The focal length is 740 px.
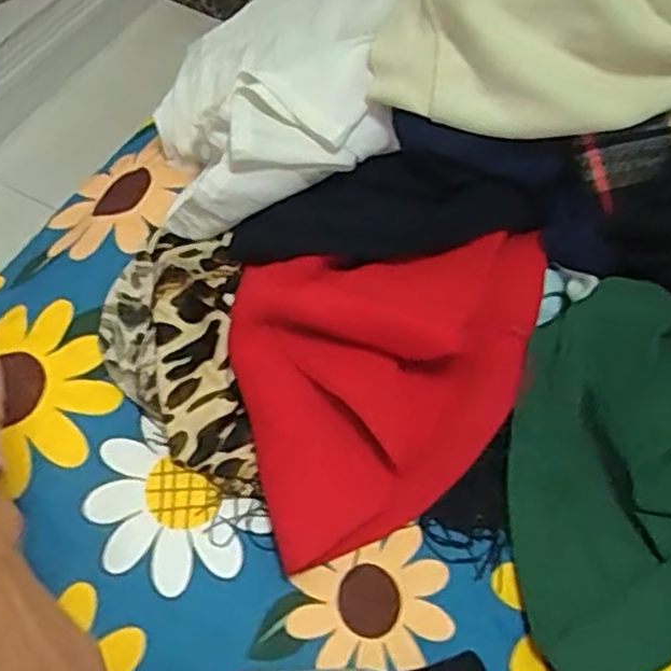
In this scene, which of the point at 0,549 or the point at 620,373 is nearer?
the point at 0,549

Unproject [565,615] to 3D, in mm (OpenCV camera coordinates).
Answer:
(145, 175, 473)

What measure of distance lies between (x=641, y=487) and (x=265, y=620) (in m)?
0.259

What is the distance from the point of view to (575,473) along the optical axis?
50.1 centimetres

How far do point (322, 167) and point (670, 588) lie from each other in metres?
0.373

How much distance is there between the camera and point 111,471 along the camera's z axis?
51.3cm

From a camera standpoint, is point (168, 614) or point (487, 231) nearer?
point (168, 614)

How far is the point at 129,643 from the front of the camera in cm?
45.9

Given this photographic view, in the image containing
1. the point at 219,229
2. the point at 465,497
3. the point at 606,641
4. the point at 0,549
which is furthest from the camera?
the point at 219,229

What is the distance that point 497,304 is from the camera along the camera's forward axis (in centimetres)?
51.9

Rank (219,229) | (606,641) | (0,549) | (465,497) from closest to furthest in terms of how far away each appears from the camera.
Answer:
(0,549) < (606,641) < (465,497) < (219,229)

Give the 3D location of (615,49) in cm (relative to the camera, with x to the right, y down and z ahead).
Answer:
(18.3, -18.8, 46.8)

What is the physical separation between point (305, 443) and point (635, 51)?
1.107 ft

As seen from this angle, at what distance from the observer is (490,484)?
51.5cm

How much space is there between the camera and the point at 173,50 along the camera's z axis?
1669 millimetres

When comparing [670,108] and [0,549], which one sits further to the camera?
[670,108]

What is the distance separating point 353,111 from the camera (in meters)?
0.540

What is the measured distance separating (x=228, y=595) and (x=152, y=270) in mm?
249

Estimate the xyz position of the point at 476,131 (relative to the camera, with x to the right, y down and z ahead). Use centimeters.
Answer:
(9.9, -14.4, 51.0)

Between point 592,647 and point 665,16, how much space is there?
395 millimetres

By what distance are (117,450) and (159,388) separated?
5.3 cm

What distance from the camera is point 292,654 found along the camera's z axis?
461 millimetres

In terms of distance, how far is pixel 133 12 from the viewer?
1.631 meters
